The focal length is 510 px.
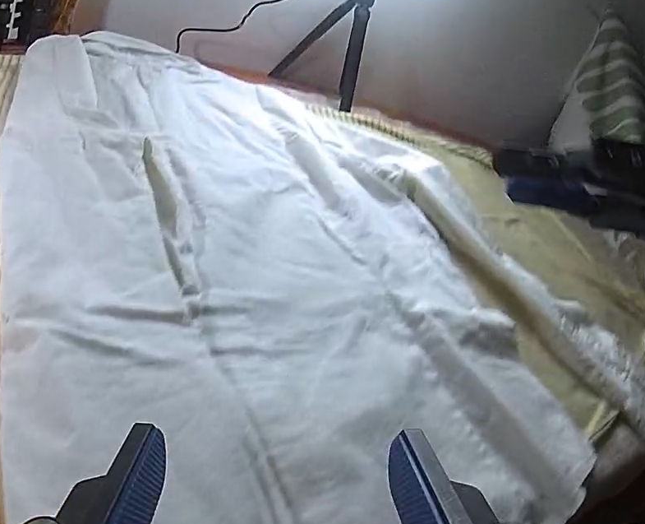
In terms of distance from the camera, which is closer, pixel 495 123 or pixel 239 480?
pixel 239 480

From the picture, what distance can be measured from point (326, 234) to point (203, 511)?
23.7 centimetres

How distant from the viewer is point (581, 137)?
89.9 cm

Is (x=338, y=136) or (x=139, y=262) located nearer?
(x=139, y=262)

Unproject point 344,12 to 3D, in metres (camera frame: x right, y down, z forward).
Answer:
(0.037, -0.346, 0.641)

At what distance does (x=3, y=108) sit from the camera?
0.354 m

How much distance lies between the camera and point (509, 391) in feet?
1.052

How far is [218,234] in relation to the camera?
317 millimetres

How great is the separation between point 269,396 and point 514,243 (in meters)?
0.413

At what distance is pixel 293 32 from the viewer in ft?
2.188

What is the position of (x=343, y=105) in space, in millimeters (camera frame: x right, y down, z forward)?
(31, -210, 659)

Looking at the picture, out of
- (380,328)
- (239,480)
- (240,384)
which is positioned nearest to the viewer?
(239,480)

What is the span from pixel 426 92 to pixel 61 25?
597 mm

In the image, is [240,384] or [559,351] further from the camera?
[559,351]

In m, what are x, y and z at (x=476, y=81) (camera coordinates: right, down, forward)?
(0.288, -0.332, 0.860)

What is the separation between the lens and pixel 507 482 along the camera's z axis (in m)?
0.251

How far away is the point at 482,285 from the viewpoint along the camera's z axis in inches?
16.84

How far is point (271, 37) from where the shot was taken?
663 millimetres

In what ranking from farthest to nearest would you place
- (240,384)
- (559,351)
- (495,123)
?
(495,123), (559,351), (240,384)

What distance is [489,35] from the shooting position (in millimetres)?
799

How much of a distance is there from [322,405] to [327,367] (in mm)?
30

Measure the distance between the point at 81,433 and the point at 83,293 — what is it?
0.079 meters

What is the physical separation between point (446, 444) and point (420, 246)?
0.667 feet
